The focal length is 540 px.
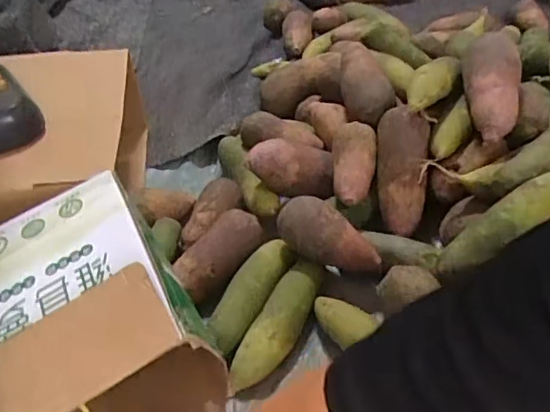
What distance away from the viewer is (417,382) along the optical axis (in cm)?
26.0

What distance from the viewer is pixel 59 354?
45.2cm

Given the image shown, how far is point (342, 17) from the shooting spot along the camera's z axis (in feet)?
4.05

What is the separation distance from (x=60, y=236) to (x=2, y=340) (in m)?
0.12

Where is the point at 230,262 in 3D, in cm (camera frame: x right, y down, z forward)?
(-5.9, 7.5, 70.9)

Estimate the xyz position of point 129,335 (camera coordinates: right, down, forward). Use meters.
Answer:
(-0.122, 0.108, 0.447)

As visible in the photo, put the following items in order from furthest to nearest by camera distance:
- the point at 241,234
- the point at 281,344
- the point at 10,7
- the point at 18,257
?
the point at 10,7 → the point at 241,234 → the point at 281,344 → the point at 18,257

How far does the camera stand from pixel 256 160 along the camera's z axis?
0.76 metres

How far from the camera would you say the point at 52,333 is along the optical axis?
46.3 cm

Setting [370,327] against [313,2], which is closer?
[370,327]

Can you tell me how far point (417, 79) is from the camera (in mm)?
768

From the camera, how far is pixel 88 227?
549mm

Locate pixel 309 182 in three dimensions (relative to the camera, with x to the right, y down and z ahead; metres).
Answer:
(0.052, -0.034, 0.802)

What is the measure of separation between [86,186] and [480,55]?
1.818ft

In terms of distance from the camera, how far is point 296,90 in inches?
38.16

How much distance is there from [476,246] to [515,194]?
0.248ft

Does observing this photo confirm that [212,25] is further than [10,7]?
Yes

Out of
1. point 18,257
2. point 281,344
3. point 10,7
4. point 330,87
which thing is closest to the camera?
point 18,257

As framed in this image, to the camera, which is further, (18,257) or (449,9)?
(449,9)

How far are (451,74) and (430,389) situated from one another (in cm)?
61.6

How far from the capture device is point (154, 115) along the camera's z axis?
1055mm

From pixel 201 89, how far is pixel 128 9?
507 millimetres

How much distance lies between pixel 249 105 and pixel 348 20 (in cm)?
36.0
